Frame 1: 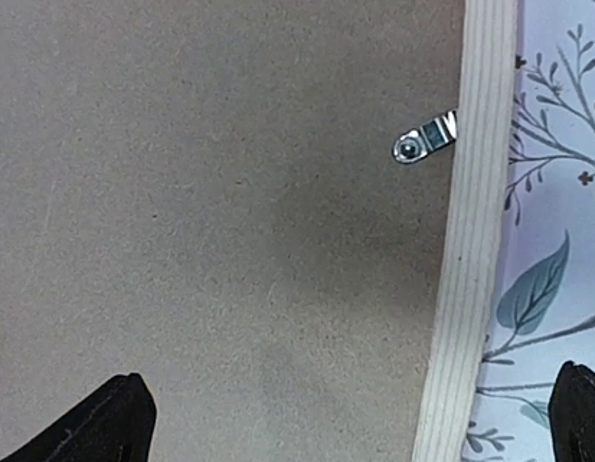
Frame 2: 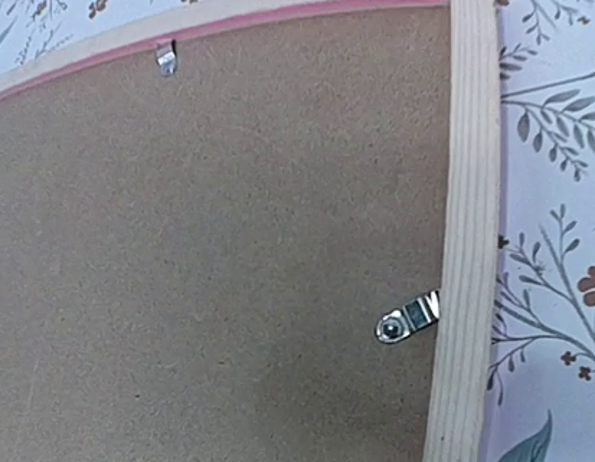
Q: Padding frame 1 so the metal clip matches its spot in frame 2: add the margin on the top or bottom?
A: Top.
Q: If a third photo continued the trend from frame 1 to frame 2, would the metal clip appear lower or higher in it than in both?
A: Lower.
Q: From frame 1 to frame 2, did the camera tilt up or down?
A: Up.
